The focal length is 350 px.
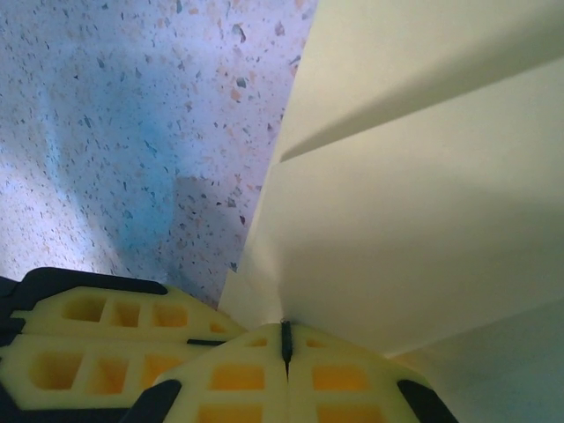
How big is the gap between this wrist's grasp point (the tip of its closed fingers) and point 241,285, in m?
0.02

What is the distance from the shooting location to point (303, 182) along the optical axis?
7.7 cm

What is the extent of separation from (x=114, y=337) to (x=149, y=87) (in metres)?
0.07

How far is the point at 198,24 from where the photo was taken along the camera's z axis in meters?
0.08

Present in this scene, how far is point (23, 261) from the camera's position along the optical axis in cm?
25.1

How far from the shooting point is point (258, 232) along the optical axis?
0.09m

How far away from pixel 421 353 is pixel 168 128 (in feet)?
0.29

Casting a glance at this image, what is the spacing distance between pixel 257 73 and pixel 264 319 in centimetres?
6.6

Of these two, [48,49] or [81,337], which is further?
[48,49]

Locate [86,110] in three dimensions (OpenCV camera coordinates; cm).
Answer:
(-7.4, -4.0, 12.9)

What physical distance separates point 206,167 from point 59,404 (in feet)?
0.21

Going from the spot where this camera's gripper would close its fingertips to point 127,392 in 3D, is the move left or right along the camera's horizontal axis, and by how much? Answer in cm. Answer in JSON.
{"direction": "left", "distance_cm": 3.6}

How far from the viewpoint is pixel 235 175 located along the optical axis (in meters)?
0.09

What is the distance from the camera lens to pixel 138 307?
10.3 cm

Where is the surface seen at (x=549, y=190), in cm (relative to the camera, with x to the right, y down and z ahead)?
(4.1, -0.4, 5.2)

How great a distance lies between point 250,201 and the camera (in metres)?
0.09

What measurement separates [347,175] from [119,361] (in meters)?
0.07

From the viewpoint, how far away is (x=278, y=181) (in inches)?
3.28

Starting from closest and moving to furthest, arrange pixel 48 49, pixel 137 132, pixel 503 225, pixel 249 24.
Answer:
pixel 503 225 → pixel 249 24 → pixel 137 132 → pixel 48 49

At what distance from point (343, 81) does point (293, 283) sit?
48mm

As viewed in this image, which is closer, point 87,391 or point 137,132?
point 87,391

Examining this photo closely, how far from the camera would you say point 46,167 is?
0.560 feet

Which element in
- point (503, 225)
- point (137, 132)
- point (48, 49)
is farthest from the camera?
point (48, 49)

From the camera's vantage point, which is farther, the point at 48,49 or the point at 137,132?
the point at 48,49

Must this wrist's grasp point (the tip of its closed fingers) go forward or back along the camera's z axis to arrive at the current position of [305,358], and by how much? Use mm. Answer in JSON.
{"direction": "back", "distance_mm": 22}

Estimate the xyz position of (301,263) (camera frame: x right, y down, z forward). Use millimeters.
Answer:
(4, 12, 82)

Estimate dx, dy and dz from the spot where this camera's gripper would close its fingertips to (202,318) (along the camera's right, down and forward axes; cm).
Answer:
(-2.6, -0.3, 1.2)
